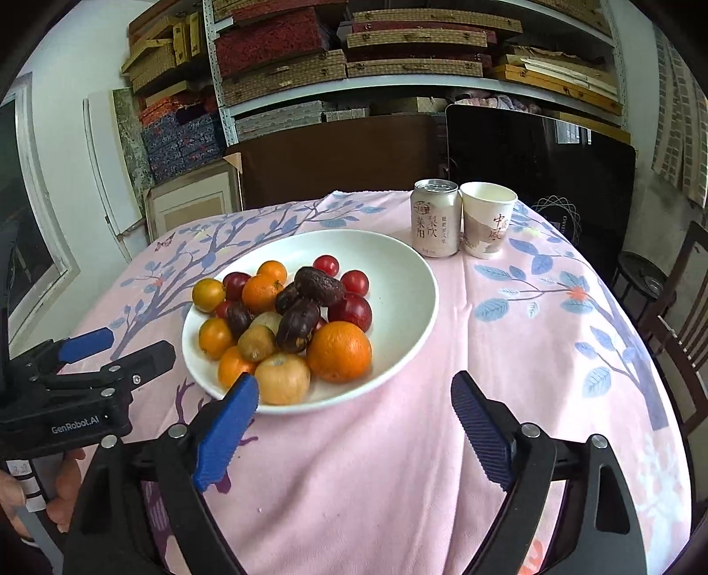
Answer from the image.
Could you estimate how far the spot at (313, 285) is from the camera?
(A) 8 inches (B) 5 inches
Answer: A
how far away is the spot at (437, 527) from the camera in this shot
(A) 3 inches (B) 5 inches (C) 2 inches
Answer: B
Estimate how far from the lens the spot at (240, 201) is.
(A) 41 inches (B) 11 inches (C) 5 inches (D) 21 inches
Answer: A
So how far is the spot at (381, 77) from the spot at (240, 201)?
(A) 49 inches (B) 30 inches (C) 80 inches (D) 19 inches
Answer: B
